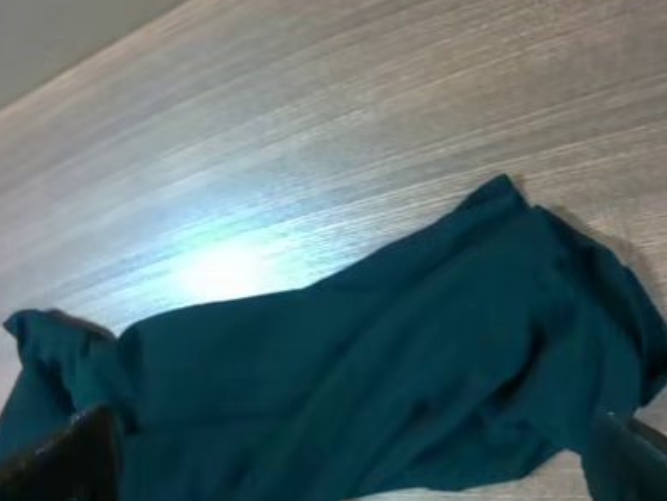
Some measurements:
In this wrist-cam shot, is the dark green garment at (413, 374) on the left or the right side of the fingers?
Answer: Right!
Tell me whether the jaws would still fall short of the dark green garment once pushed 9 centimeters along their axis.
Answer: yes
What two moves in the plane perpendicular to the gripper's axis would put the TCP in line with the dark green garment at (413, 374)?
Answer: 2.9 centimeters to the right / 15.5 centimeters down
